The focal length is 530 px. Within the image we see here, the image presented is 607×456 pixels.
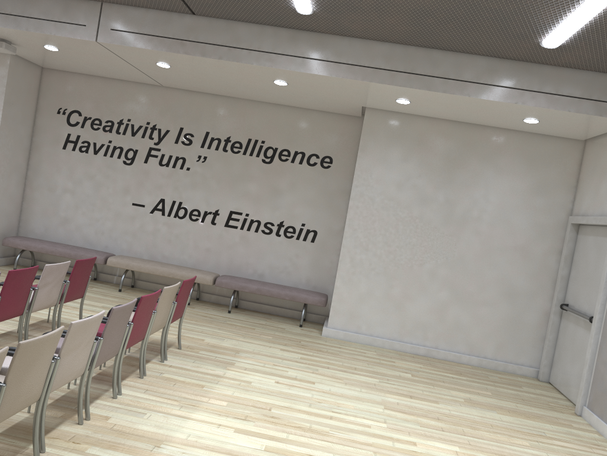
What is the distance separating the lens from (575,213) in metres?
7.48

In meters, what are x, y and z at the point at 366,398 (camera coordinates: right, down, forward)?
(0.66, 1.80, 5.58)

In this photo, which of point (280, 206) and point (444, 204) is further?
point (280, 206)

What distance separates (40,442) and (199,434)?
1.15 meters

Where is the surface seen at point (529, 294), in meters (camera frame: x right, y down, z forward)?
(3.31, 0.97, 7.71)

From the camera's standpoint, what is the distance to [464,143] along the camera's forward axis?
7745 mm

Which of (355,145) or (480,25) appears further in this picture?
(355,145)

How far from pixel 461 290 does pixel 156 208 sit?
522 centimetres

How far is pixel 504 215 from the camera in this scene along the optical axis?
304 inches

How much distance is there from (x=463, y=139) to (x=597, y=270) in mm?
2528

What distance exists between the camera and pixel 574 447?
520cm

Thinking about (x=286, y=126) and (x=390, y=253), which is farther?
(x=286, y=126)

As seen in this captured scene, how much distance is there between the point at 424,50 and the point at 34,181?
706cm

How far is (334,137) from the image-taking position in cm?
878

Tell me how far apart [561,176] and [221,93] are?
5440mm

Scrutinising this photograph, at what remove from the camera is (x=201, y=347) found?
21.0 ft

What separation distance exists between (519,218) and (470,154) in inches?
46.2

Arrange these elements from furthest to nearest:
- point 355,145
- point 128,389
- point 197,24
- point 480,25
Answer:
point 355,145
point 197,24
point 480,25
point 128,389

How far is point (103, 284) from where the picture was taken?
352 inches

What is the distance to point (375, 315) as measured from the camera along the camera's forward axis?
7.94 metres

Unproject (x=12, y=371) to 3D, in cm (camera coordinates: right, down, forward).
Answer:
(-163, 80, 294)

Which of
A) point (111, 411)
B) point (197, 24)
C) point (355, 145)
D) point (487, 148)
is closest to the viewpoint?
point (111, 411)

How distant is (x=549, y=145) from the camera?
25.0 feet
